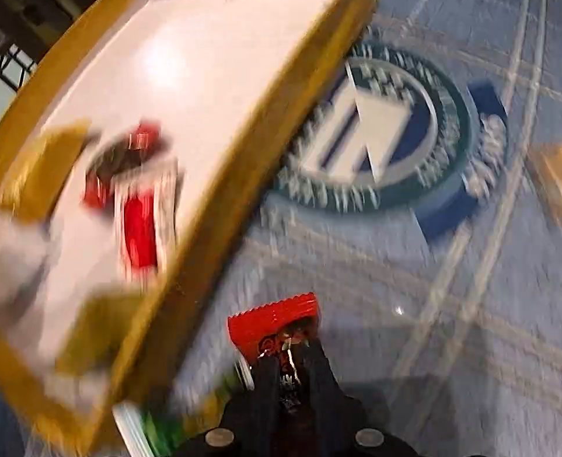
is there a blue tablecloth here Yes
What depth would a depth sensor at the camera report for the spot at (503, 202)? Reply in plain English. Estimated at 13.8 cm.
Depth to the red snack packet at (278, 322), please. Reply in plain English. I'd estimate 12.7 cm.
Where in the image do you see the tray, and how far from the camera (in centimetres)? (205, 208), 12.6 cm
